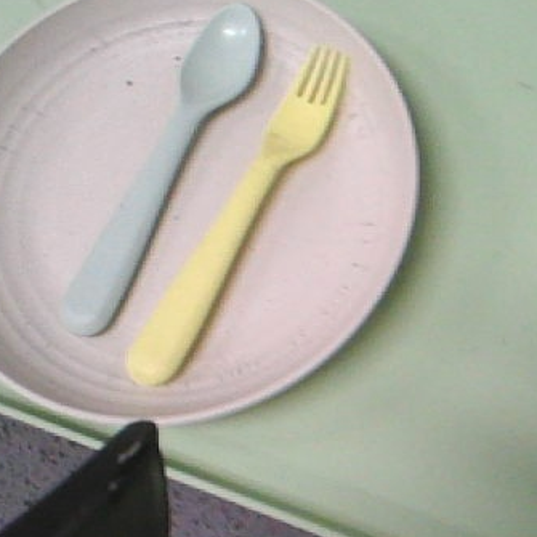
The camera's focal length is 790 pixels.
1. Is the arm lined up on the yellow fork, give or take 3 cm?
no
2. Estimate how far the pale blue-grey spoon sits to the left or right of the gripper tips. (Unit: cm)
8.7 cm to the left
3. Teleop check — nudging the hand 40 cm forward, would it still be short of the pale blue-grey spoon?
no
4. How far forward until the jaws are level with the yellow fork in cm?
approx. 20.4 cm
